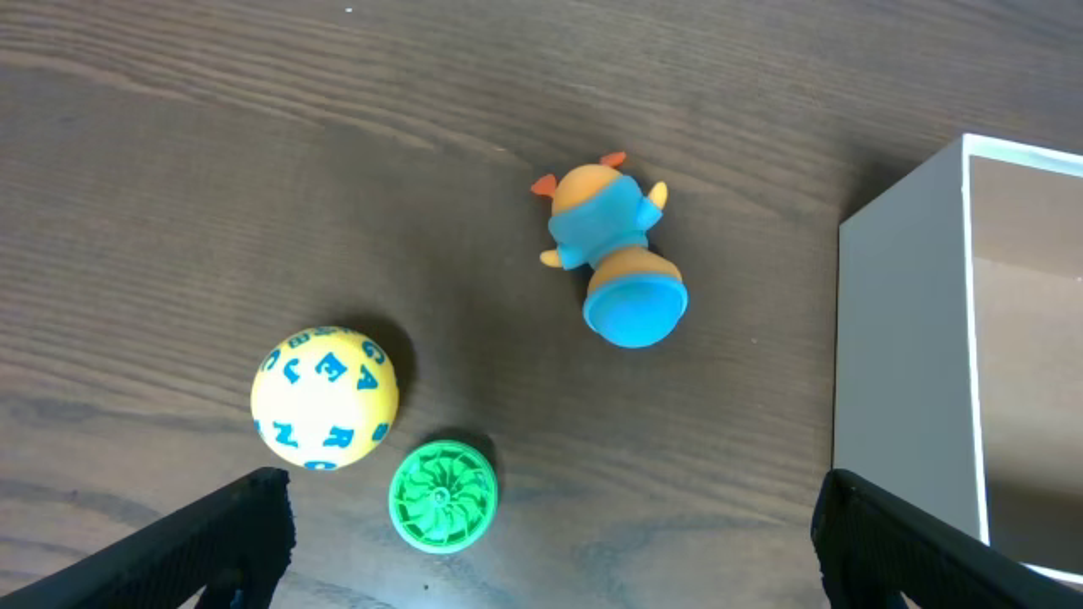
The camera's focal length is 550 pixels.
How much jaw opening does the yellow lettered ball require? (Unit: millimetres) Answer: About 63 millimeters
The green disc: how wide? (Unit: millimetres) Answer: About 50 millimeters
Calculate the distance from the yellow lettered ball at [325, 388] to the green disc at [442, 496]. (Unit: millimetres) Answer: About 75 millimeters
